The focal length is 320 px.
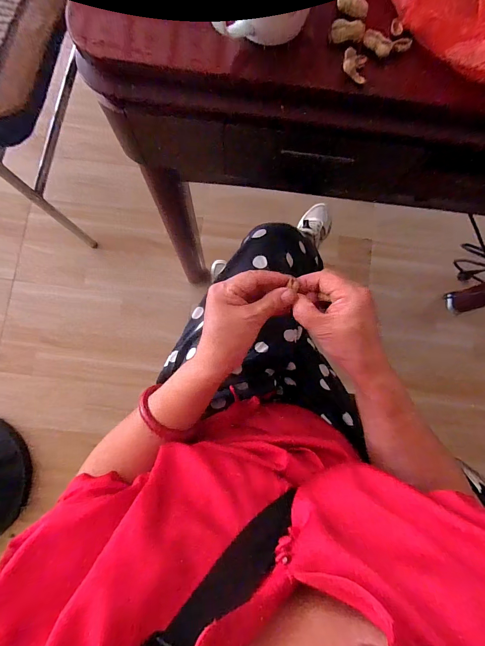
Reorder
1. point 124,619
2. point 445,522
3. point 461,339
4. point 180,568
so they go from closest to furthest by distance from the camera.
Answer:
1. point 124,619
2. point 180,568
3. point 445,522
4. point 461,339

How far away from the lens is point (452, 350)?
110.9cm

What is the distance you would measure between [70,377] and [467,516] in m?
1.116

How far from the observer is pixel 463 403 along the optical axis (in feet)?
3.757

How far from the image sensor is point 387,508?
0.839ft

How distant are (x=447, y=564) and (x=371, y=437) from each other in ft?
0.497

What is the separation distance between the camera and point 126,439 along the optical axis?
0.339 m

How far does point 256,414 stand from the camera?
38.8 centimetres

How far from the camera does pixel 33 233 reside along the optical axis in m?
1.057

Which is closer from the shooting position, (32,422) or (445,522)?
(445,522)

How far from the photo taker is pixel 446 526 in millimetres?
237

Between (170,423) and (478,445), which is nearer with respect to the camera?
(170,423)

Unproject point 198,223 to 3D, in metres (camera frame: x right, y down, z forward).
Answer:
(-0.147, -0.334, 1.068)

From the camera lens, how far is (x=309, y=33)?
299 millimetres

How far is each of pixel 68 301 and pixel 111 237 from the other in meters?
0.315

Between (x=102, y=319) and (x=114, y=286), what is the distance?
0.401ft

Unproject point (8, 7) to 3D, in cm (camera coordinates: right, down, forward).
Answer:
(-48.4, -65.1, 65.5)

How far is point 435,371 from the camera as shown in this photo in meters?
1.154

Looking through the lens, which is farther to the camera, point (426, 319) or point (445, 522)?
point (426, 319)

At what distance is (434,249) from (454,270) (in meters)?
0.093

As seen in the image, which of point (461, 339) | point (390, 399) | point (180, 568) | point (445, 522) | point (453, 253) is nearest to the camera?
point (180, 568)

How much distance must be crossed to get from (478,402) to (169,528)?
1277mm

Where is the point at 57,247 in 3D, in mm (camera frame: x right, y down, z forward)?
(-622, -253, 1064)
